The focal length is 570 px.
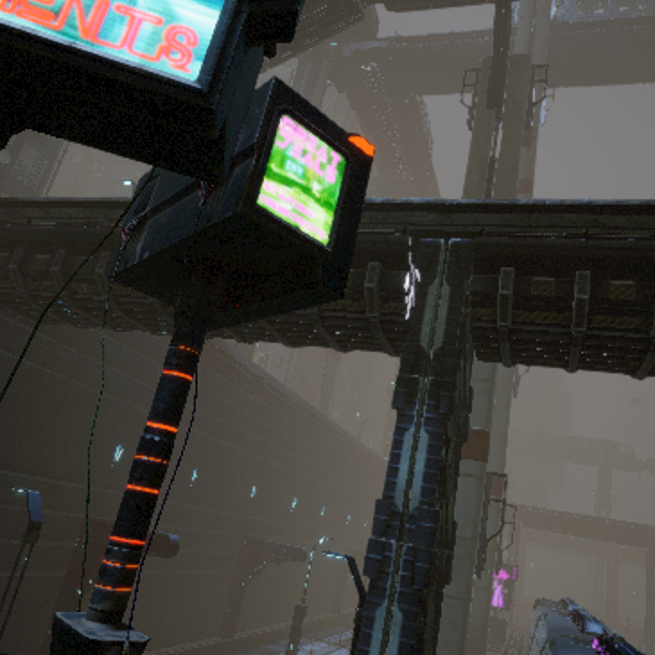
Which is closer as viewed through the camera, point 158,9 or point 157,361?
point 158,9

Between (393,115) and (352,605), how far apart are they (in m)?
43.7

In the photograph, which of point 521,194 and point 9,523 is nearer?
point 9,523

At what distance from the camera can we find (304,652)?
96.6 ft

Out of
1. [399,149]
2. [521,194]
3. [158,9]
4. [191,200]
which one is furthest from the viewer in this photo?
[399,149]

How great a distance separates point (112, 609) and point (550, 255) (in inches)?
351

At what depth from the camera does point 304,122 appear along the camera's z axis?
4.71 metres

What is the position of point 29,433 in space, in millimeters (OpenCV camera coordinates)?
(-9131, 3275, 18401)

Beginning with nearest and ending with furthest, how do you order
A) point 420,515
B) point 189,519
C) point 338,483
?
point 420,515
point 189,519
point 338,483

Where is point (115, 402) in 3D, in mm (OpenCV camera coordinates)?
(-7626, 2746, 21465)

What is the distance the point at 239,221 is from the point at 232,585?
2960cm

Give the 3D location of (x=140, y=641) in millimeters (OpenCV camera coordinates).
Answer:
(-1333, 2269, 4228)

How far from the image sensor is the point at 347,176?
4.94 meters

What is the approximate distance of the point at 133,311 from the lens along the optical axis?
14697mm

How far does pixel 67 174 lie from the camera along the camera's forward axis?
251 ft

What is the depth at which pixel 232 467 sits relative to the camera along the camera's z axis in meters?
29.9

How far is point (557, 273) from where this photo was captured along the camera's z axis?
415 inches

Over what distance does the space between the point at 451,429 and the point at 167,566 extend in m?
18.7

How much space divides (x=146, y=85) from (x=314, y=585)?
44008mm

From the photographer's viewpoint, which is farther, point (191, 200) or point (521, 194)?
point (521, 194)

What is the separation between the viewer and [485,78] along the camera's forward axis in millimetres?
25296

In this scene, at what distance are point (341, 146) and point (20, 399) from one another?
16472 mm

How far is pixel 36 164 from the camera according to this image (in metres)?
31.5
